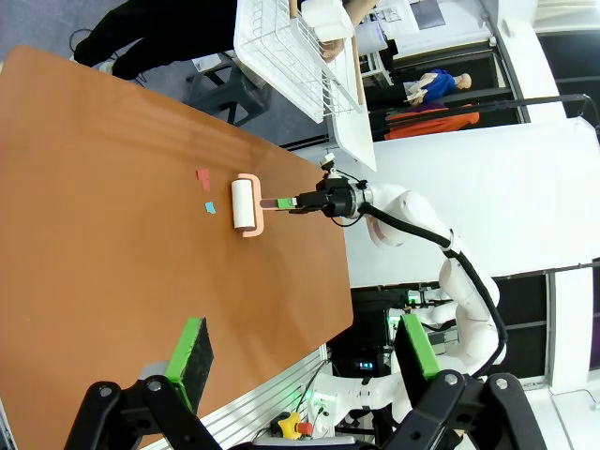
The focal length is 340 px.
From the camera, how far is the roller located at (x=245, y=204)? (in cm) 68.4 centimetres.
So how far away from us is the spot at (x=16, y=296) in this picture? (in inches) 11.3 inches.
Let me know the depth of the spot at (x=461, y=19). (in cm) 315.6 centimetres.
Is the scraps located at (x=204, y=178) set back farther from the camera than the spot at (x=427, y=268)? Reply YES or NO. NO.
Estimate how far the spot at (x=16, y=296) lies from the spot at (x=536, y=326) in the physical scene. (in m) 4.482 metres.
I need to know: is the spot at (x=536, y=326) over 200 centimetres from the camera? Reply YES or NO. YES.
